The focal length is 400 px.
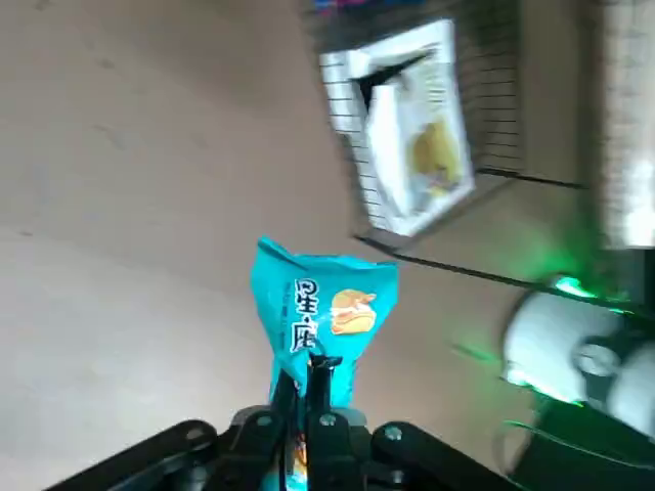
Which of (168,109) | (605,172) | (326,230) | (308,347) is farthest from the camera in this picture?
(326,230)

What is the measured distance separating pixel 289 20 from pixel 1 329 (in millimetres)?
310

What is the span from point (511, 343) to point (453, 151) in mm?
344

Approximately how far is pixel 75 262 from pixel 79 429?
14.6 centimetres

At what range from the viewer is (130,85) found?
27.1 cm

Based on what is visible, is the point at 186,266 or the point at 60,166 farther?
the point at 186,266

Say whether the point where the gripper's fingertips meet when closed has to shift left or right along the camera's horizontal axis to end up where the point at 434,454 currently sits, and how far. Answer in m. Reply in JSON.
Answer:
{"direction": "right", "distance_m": 0.034}

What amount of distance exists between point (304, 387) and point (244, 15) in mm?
277

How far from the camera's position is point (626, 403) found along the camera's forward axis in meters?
0.458

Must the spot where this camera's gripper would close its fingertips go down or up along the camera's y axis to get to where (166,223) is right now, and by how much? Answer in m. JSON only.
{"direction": "up", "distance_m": 0.073}

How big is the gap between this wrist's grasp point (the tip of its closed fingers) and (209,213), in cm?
20.7

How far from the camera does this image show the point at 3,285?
26.9cm

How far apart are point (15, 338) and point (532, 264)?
0.600m

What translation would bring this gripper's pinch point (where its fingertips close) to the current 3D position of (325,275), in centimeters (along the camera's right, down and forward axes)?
(0.7, -4.3, 0.0)

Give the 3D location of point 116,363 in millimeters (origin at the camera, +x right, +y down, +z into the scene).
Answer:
(-174, 96, 322)

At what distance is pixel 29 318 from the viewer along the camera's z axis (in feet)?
0.926

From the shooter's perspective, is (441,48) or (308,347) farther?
(441,48)

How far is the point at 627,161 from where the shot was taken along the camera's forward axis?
231mm

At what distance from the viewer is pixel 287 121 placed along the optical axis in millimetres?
333

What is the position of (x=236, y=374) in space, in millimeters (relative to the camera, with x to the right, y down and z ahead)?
(-89, 124, 384)

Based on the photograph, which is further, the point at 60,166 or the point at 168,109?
the point at 168,109

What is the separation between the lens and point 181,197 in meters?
0.310

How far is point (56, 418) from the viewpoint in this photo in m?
0.312

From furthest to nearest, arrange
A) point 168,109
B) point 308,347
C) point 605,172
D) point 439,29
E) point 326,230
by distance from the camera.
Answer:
point 326,230 → point 439,29 → point 168,109 → point 605,172 → point 308,347

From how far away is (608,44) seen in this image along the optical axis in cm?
20.9

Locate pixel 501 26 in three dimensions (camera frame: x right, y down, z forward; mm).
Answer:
(182, -233, 414)

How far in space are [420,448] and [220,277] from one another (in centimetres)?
27.6
